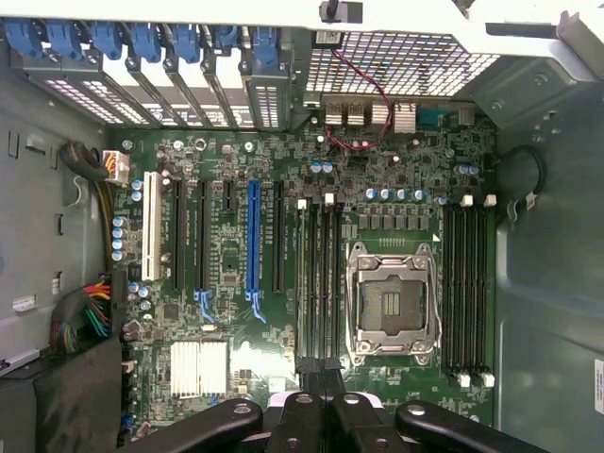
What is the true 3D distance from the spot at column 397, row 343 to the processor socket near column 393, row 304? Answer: 3.2 centimeters.
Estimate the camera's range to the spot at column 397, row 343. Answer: 31.1 centimeters.
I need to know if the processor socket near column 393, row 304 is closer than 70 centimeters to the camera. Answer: Yes.
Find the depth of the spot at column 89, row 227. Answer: 28.4 centimeters.
